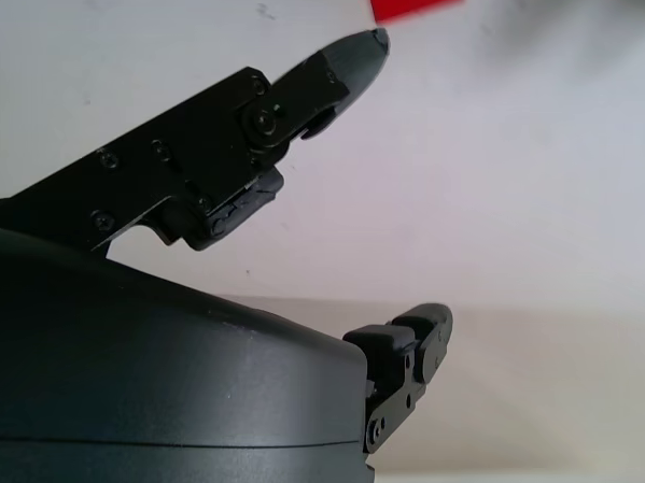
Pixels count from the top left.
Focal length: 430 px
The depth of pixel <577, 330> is 779 millimetres.
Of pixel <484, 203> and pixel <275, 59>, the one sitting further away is pixel <484, 203>.
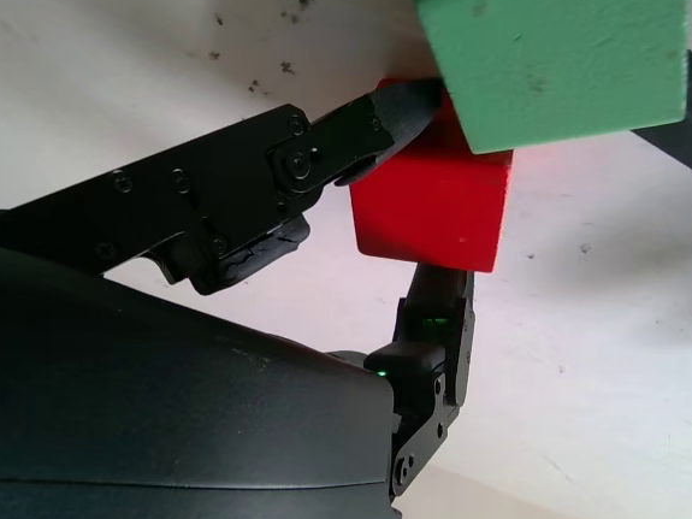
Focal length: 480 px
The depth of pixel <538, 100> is 108 millimetres.
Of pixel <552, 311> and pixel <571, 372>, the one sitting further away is pixel <571, 372>.
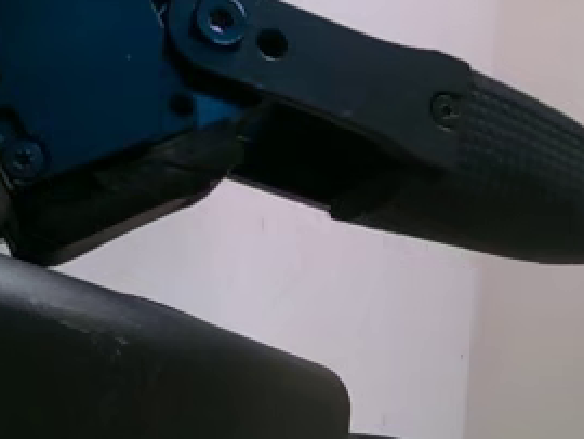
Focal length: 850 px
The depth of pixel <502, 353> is 690 millimetres.
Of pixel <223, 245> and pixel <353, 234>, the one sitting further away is pixel <353, 234>.
